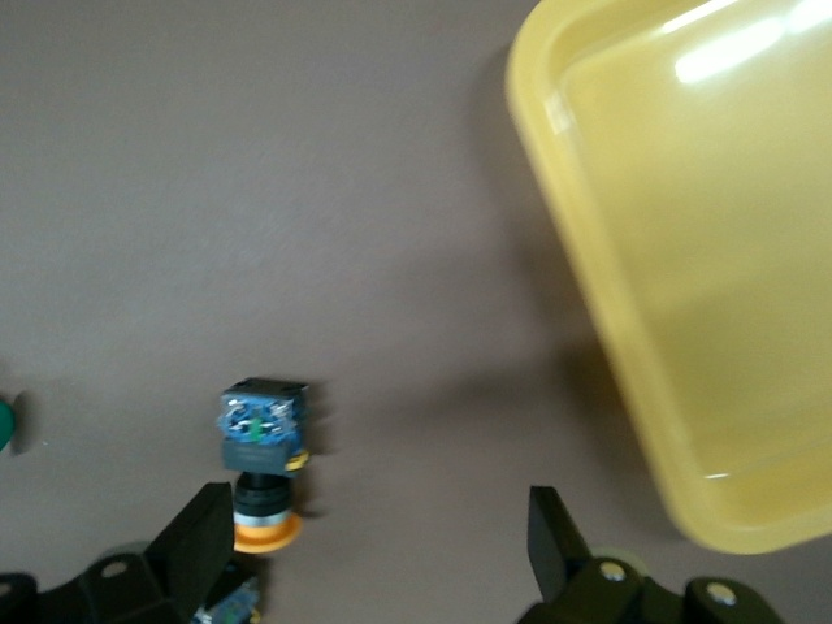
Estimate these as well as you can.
Would a 0.18 metres advance of the TCP along its approach vector fall short of the yellow tray at column 674, row 120? Write 1 for yes and 0 for no. 0
What translation, sideways and vertical only, points the jaws at the yellow tray at column 674, row 120? Report lengths in metres. Answer in a sentence. Getting the TCP in line with the yellow tray at column 674, row 120 takes 0.129 metres right and 0.140 metres up.
